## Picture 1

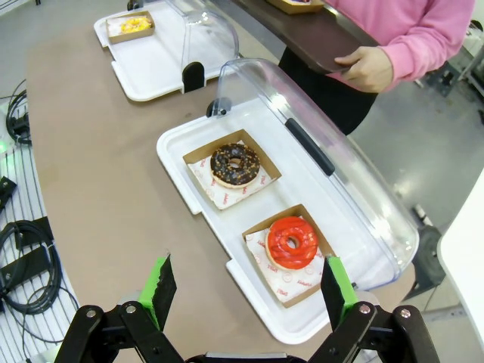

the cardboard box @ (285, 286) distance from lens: 43.7 cm
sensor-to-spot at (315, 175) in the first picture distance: 56.0 cm
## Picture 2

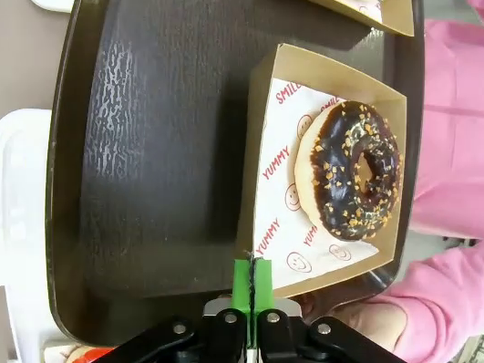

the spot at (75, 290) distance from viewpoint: 15.9 cm
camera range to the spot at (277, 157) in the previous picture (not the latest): 56.5 cm
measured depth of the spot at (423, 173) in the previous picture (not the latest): 188.3 cm
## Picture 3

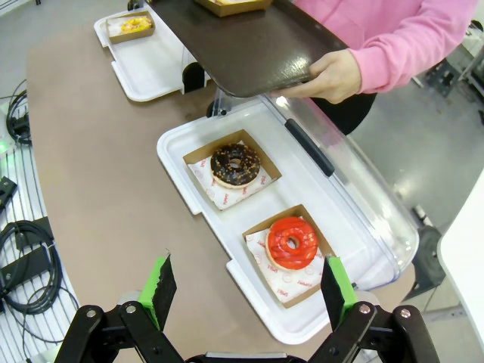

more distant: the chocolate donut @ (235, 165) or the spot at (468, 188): The spot at (468, 188)
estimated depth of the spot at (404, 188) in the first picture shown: 176.6 cm
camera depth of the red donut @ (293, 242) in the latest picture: 46.0 cm
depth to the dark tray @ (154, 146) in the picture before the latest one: 18.1 cm
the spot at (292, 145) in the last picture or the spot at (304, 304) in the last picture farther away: The spot at (292, 145) in the last picture
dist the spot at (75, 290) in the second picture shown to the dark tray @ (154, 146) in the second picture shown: 9.3 cm
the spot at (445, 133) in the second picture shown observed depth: 43.1 cm
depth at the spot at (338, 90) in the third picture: 39.1 cm
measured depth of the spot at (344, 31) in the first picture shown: 55.6 cm
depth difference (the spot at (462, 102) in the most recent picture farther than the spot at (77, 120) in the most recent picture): 213.5 cm
